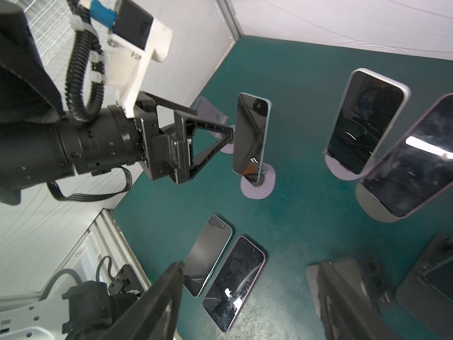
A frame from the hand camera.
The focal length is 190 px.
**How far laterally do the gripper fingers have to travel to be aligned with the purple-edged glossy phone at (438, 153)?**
right 8.9 inches

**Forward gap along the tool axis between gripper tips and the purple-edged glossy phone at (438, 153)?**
5.6 inches

